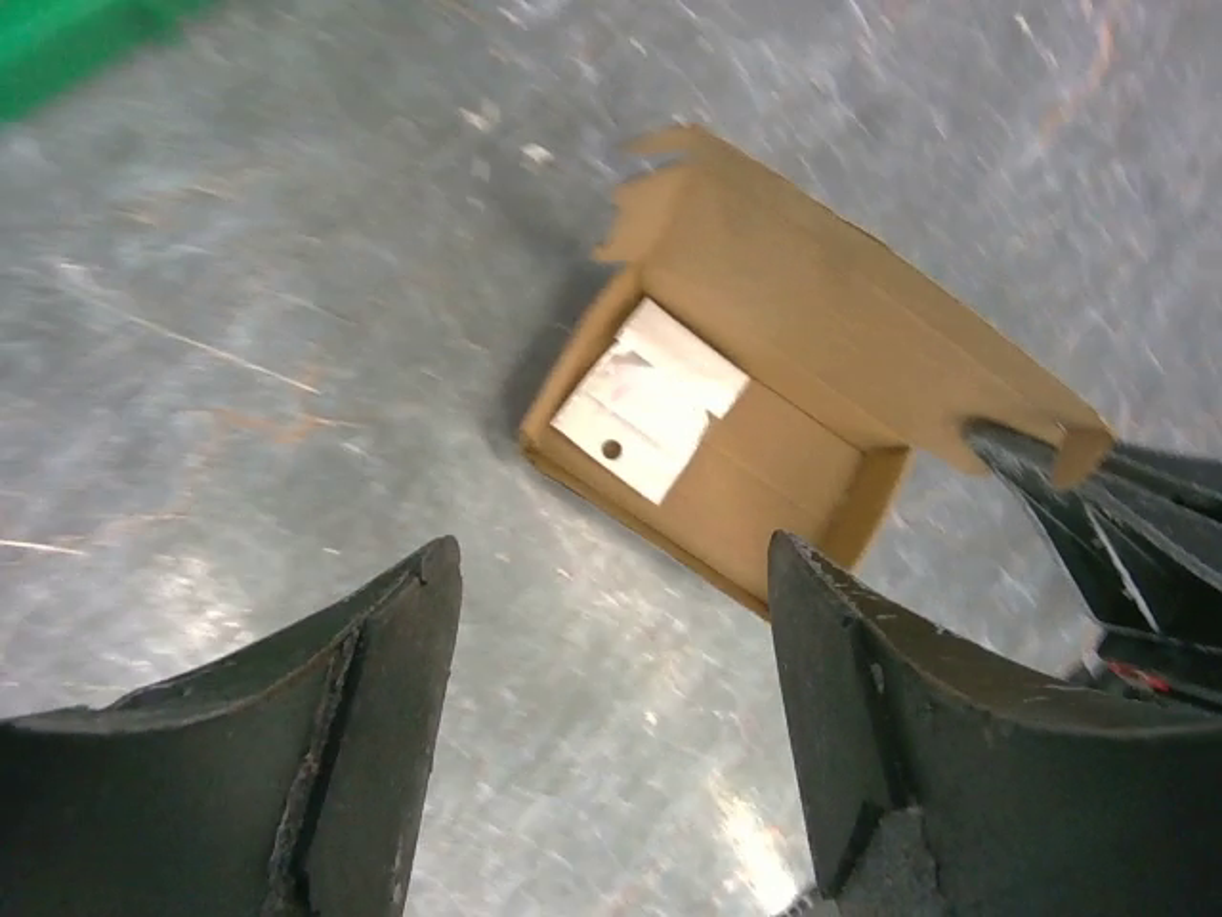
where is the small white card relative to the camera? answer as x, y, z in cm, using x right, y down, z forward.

(0.6, -1.9, 29.5)

